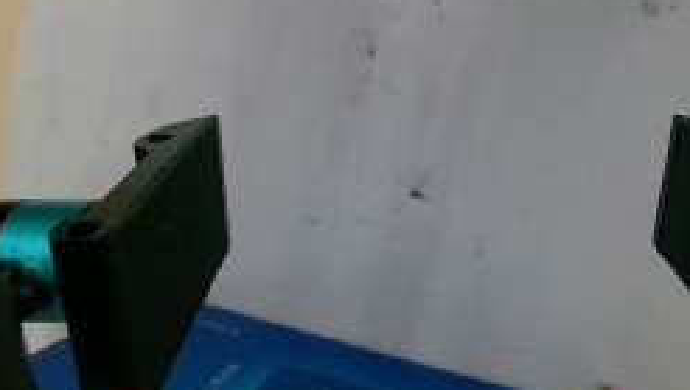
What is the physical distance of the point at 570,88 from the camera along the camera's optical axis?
287mm

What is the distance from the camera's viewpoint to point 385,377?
0.971 ft

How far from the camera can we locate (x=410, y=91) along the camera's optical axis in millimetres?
306

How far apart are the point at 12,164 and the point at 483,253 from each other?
27.6 centimetres

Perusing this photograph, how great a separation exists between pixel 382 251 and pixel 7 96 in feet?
0.830

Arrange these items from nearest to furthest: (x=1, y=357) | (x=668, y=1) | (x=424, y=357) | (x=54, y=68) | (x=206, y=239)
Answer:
(x=1, y=357) → (x=206, y=239) → (x=668, y=1) → (x=424, y=357) → (x=54, y=68)

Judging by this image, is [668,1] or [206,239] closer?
[206,239]

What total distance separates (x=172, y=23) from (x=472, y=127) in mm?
173

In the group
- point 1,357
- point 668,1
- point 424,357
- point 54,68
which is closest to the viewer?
point 1,357

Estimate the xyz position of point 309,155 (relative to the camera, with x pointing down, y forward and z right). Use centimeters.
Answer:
(-2.1, 32.3, -1.8)

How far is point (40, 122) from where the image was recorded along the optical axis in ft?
1.187

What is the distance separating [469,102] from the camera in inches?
11.78

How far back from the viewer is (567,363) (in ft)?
0.989

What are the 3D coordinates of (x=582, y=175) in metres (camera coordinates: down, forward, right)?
(-0.010, 0.290, 0.116)

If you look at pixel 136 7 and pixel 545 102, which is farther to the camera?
pixel 136 7

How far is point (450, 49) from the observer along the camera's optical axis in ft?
0.980

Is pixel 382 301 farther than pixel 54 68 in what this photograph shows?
No

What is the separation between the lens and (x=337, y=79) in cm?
31.5

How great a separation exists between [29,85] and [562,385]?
0.336m

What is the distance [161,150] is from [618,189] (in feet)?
0.821

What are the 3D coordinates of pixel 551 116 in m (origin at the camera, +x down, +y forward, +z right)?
(-0.039, 0.290, 0.101)

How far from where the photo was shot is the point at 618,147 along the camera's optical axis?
0.285 meters

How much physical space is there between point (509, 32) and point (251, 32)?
0.135m
